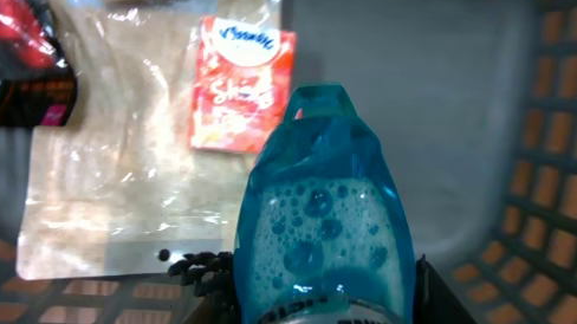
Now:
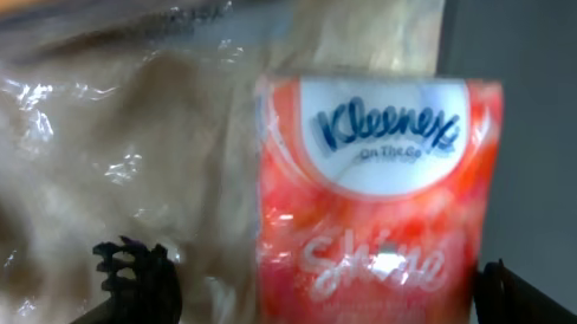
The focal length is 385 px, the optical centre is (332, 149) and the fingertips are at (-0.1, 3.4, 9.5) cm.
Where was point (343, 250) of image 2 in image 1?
[227, 87]
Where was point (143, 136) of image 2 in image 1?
[153, 42]
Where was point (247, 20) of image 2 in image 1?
[198, 2]
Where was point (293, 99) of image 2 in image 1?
[212, 23]
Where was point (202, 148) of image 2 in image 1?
[175, 53]
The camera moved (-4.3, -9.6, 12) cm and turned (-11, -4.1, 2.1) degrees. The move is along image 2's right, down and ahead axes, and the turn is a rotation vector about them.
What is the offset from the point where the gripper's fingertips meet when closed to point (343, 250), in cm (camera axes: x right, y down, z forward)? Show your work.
Match in image 1: (227, 87)
Lens distortion: small
With the camera's turn undone = (227, 87) rotated by (11, 4.1, -2.1) degrees = (248, 13)
Disparity in y = 13 − 250 = -237 px
Pixels from centre = 13 − 149 = -136 px
Depth = (focal length × move down − pixels from centre × move ahead) / disparity = (385 × (-9.6) − (-136) × 12) / (-237) = (-3696 − (-1632)) / (-237) = -2064 / (-237) = 8.7 cm
Right of the camera = (x − centre x) × depth / focal length = (343 − 332) × 8.7 / 385 = 0.2 cm
Down from the camera = (y − centre y) × depth / focal length = (250 − 149) × 8.7 / 385 = 2.3 cm
From the fingertips = (right, down, depth) − fingertips = (0.2, 2.3, 8.7) − (-0.1, 3.4, 9.5) = (0.3, -1.1, -0.8) cm
Between the fingers? maybe
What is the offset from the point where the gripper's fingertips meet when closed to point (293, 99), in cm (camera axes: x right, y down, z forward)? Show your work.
Match in image 1: (212, 23)
Lens distortion: small
With the camera's turn undone = (212, 23) rotated by (11, 4.1, -2.1) degrees = (227, -57)
Disparity in y = -57 − 99 = -156 px
Pixels from centre = -57 − 149 = -206 px
Depth = (focal length × move down − pixels from centre × move ahead) / disparity = (385 × (-9.6) − (-206) × 12) / (-156) = (-3696 − (-2472)) / (-156) = -1224 / (-156) = 7.8 cm
Right of the camera = (x − centre x) × depth / focal length = (293 − 332) × 7.8 / 385 = -0.8 cm
Down from the camera = (y − centre y) × depth / focal length = (99 − 149) × 7.8 / 385 = -1.0 cm
From the fingertips = (right, down, depth) − fingertips = (-0.8, -1.0, 7.8) − (-0.1, 3.4, 9.5) = (-0.7, -4.4, -1.7) cm
Between the fingers? no
